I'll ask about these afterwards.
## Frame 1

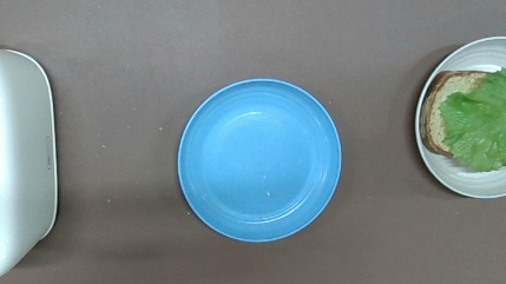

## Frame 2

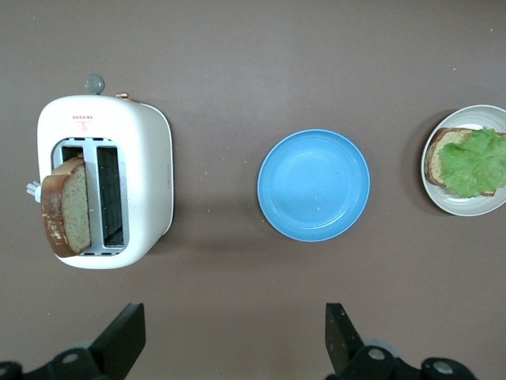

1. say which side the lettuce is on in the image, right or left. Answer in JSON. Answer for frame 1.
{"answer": "right"}
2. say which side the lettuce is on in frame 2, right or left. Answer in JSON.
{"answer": "right"}
